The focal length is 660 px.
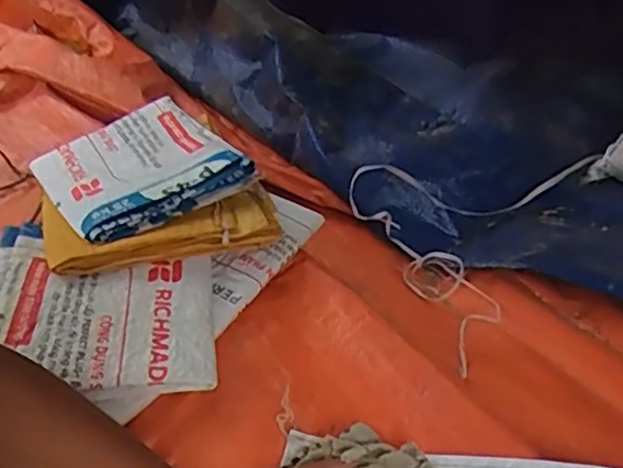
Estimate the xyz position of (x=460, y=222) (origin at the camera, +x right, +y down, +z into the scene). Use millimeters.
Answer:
(203, -16, 906)

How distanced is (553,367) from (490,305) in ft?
0.324

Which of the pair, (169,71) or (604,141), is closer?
(604,141)

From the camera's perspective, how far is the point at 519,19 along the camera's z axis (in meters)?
1.457

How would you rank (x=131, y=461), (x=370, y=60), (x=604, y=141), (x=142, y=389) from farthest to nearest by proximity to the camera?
(x=370, y=60) → (x=604, y=141) → (x=142, y=389) → (x=131, y=461)

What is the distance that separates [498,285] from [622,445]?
0.244m

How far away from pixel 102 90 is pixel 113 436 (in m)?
0.668

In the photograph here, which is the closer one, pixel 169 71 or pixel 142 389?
pixel 142 389

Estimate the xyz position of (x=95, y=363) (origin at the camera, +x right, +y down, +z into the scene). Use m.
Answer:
(-0.205, 0.123, 0.631)

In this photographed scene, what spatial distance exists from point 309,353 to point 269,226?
16.0cm

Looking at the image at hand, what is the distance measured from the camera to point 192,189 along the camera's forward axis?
773 mm

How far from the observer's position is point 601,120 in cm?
101.0

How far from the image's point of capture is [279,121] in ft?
3.300

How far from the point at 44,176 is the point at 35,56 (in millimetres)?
345

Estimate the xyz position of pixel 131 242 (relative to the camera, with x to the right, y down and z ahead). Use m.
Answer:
(-0.199, 0.009, 0.733)

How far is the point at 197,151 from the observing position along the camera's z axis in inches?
33.16

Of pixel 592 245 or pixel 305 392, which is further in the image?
pixel 592 245

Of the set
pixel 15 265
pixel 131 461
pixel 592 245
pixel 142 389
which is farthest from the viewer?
pixel 592 245

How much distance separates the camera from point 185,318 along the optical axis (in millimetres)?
693

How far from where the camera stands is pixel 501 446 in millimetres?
594

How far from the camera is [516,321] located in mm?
779

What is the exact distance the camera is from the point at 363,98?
1023 millimetres

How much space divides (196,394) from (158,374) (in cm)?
4.9
